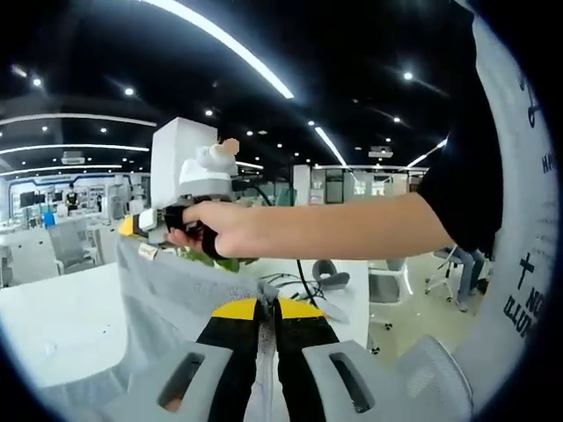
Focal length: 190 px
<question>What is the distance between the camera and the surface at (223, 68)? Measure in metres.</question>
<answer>Its depth is about 2.011 metres.</answer>
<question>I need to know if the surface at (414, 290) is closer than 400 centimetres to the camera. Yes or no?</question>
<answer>yes</answer>
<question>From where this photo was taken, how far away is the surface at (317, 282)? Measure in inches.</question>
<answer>Approximately 25.3 inches.</answer>
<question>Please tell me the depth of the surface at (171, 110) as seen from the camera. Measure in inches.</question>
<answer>Roughly 111.0 inches from the viewpoint.</answer>
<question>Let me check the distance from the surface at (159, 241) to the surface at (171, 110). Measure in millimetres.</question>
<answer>About 3837 millimetres.</answer>
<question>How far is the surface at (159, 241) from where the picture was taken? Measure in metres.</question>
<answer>About 0.193 metres from the camera.</answer>
